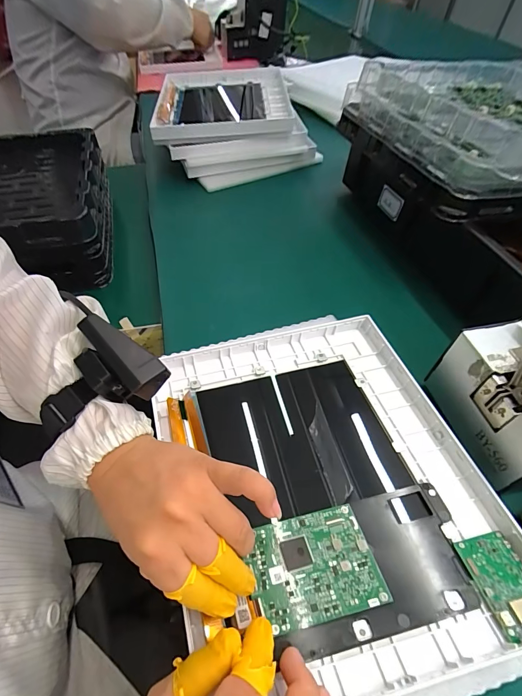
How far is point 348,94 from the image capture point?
0.601 meters

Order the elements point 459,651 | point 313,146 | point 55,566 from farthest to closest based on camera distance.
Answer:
1. point 313,146
2. point 55,566
3. point 459,651

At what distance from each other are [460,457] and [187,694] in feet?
0.887

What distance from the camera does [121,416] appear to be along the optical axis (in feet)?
0.732

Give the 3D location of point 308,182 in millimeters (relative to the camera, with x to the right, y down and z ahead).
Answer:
(85, -314, 760)

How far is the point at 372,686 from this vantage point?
0.620ft

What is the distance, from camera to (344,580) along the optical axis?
223 millimetres

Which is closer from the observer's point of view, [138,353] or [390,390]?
[138,353]

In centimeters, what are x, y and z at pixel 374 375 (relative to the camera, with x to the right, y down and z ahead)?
(11.6, 3.6, 36.9)

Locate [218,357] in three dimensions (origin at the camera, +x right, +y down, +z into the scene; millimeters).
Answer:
(-51, 18, 374)

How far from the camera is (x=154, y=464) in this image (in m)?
0.196

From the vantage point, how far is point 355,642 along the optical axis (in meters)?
0.203

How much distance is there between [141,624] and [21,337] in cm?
41.3

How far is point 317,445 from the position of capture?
1.194m

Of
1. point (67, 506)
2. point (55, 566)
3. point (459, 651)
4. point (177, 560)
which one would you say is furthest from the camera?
point (67, 506)

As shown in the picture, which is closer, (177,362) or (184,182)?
(177,362)

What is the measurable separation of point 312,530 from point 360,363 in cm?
19.1

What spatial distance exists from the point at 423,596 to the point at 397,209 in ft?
1.625

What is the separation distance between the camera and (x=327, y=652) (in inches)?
7.75

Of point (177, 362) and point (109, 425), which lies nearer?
point (109, 425)

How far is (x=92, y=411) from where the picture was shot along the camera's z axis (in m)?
0.220

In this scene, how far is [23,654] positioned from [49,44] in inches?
73.56

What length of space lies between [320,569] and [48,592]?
236 millimetres
